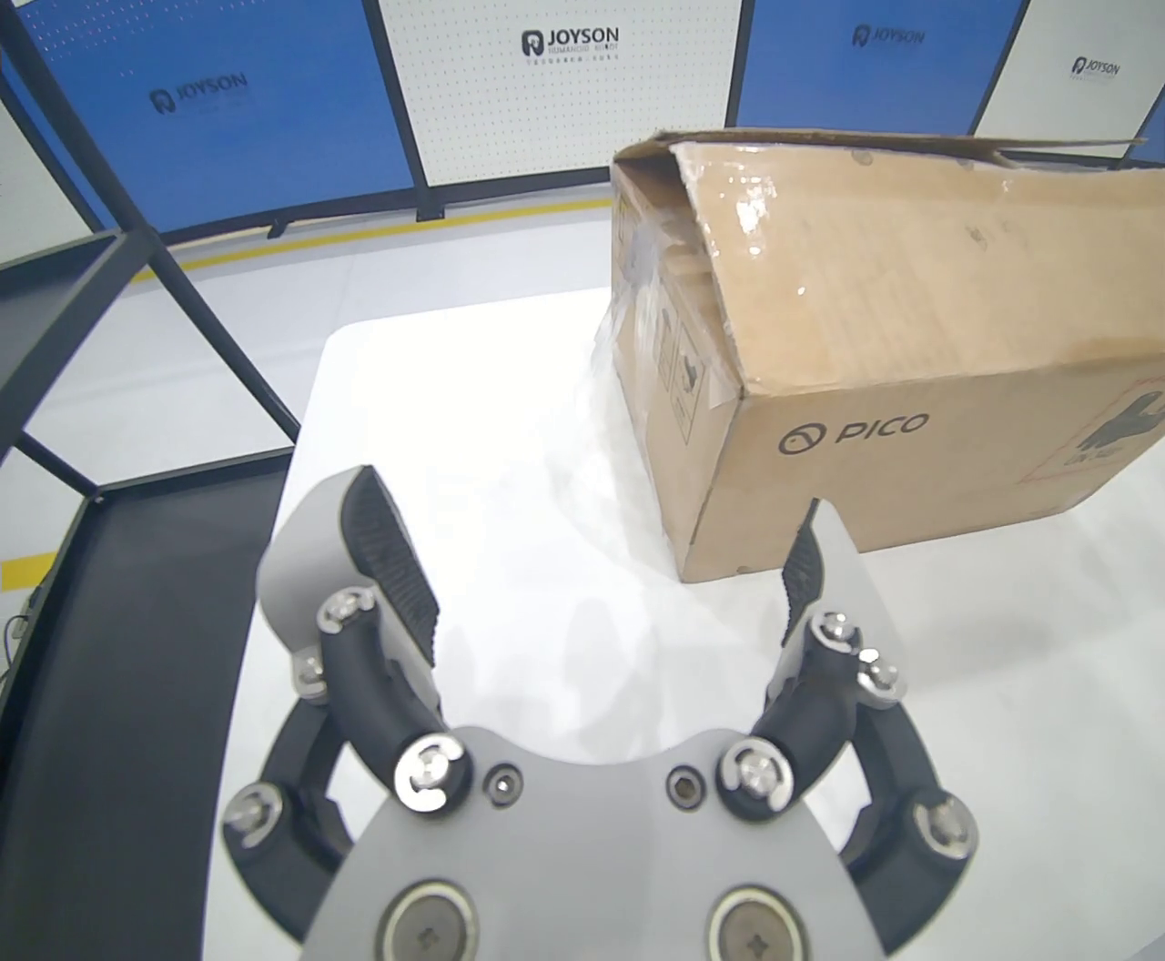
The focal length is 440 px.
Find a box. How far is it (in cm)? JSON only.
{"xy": [901, 347], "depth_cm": 16.1}
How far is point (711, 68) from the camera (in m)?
1.808
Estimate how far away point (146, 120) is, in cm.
143.6
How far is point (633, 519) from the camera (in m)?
0.310
